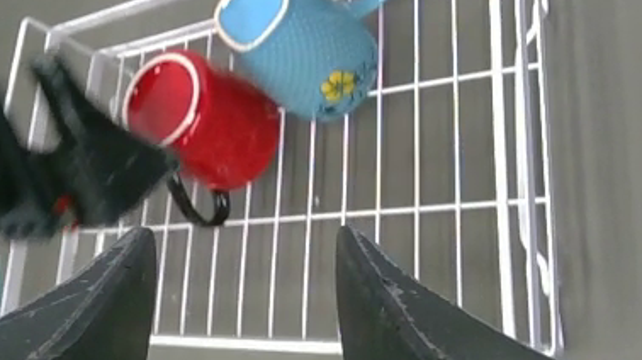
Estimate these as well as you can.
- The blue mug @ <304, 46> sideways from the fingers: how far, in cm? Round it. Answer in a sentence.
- Laterally, the blue mug @ <304, 46> lies away from the gripper tips by 3cm right.
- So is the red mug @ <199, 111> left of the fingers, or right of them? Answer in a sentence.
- The lateral correction needed for the red mug @ <199, 111> is to the left.
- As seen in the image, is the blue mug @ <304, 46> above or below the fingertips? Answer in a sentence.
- In the image, the blue mug @ <304, 46> is above the fingertips.
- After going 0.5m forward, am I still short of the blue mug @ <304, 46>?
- no
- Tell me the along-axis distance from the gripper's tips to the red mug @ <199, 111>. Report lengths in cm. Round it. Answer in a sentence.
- The axial distance from the jaws to the red mug @ <199, 111> is 22cm.
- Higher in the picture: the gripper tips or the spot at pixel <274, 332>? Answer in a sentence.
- The gripper tips are higher in the picture.
